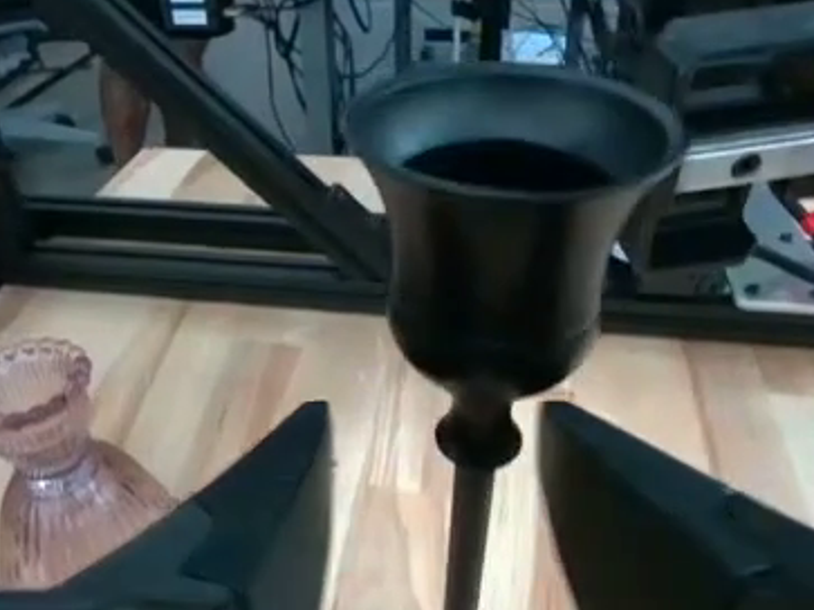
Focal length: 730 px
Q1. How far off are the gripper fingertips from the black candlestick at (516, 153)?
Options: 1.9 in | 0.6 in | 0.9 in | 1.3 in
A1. 1.9 in

